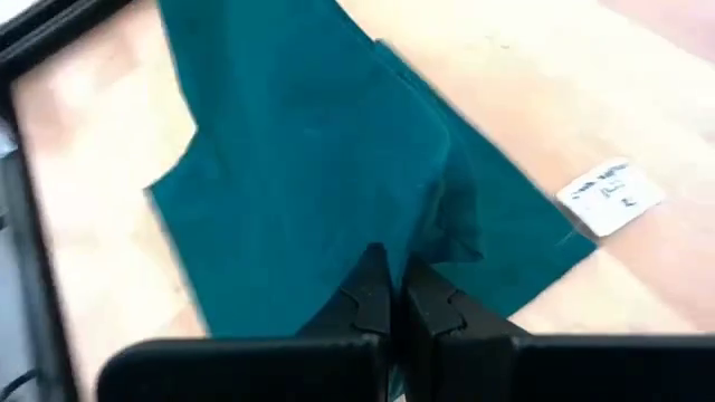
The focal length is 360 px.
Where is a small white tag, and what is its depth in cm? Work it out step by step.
Position in the image: (611, 194)
Endpoints: (578, 216), (643, 174)
Apparent span = sqrt((643 - 578)^2 + (216 - 174)^2) = 77 px
Physical span ≈ 4.8 cm
Distance from the camera = focal length * physical span / apparent span = 360 * 4.8 / 77 = 22.4 cm
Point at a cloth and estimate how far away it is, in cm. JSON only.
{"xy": [272, 230], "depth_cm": 26.9}
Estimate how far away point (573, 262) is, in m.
0.21
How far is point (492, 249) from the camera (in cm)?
22.6
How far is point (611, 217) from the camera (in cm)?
21.6
